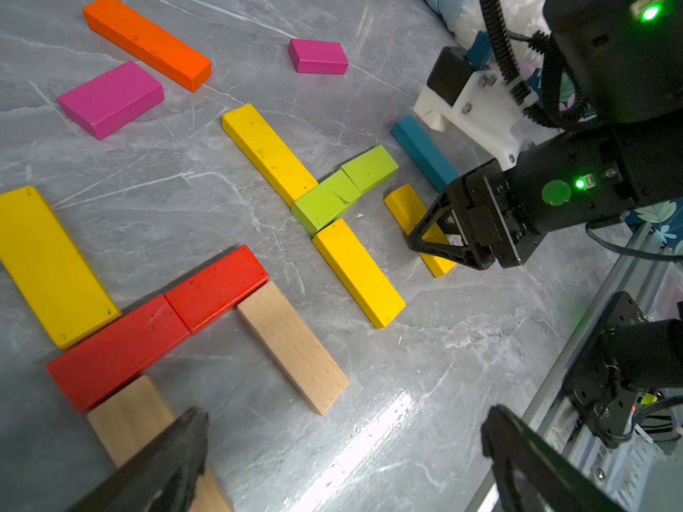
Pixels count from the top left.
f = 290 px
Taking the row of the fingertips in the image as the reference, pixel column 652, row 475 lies below it.
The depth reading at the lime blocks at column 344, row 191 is 10 inches.
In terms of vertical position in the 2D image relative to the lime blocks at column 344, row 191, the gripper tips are further down.
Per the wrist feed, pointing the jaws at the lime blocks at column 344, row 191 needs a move up.
